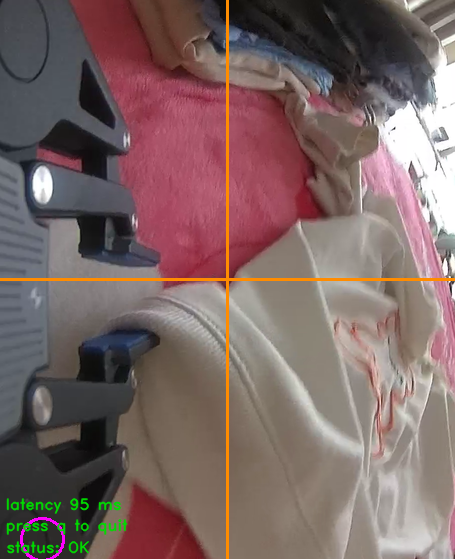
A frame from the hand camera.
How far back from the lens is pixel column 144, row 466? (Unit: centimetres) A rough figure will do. Looks like 16 centimeters.
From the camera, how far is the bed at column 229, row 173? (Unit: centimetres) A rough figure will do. Close to 28 centimeters.
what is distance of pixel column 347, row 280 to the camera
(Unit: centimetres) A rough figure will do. That's 34 centimeters.
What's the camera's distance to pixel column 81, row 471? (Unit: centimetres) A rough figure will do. Close to 7 centimeters.
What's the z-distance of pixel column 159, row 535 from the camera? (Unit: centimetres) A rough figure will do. Maybe 16 centimeters.
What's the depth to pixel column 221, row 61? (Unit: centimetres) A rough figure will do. 27 centimeters, roughly.
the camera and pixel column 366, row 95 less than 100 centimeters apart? Yes.
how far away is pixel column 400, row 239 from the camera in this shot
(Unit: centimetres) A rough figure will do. 40 centimeters from the camera.
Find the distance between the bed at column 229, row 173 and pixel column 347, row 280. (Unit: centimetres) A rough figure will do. Approximately 15 centimeters.
